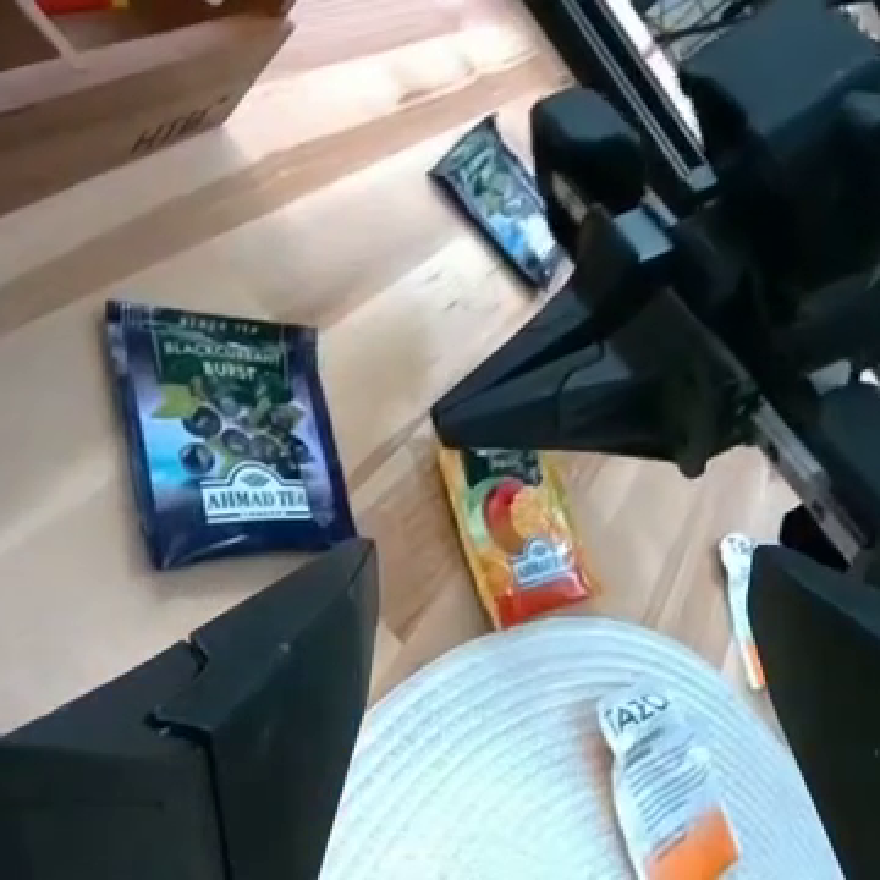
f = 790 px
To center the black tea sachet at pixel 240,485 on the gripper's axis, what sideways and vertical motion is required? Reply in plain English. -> Go 84 mm to the left and 28 mm down.
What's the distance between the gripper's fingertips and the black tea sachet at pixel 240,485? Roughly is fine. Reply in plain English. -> I'd put it at 135 mm.
